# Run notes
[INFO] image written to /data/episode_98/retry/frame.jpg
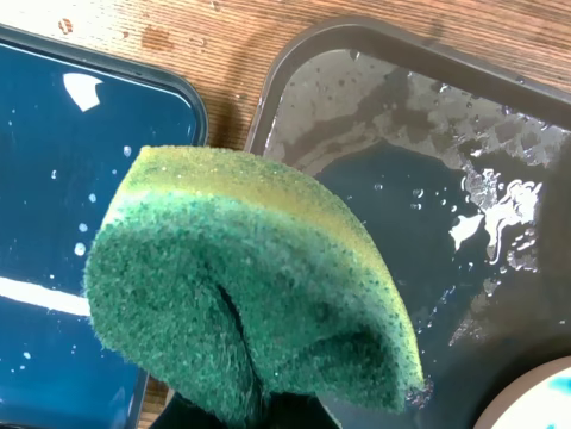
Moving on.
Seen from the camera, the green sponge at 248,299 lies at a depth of 0.064 m.
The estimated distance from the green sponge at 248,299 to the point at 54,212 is 0.200 m.
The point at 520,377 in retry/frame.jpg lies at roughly 0.300 m from the camera.
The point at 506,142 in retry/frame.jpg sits 0.246 m from the camera.
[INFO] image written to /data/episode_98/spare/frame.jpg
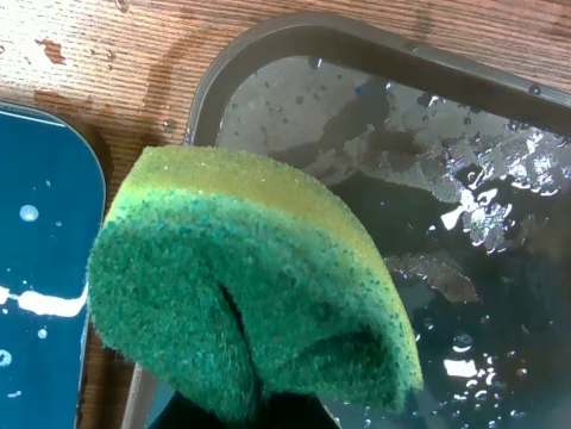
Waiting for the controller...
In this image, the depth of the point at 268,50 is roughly 0.150 m.
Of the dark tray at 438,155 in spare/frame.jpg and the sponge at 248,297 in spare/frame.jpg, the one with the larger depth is the dark tray.
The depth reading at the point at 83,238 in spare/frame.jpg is 0.165 m.
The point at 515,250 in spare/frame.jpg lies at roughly 0.210 m from the camera.
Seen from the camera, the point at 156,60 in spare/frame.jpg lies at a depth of 0.152 m.
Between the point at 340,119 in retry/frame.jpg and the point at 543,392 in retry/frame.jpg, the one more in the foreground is the point at 340,119 in retry/frame.jpg.
